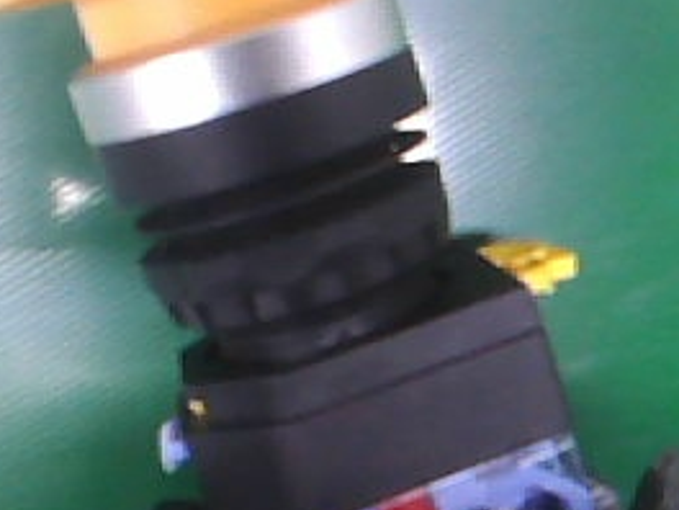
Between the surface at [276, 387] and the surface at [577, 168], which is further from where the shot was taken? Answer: The surface at [577, 168].
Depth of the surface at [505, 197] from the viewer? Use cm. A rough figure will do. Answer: 14 centimetres.
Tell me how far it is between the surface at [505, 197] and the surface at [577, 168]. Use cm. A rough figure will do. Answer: 1 centimetre.
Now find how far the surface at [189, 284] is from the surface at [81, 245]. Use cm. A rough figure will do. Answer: 3 centimetres.
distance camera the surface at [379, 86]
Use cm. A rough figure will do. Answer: 11 centimetres.
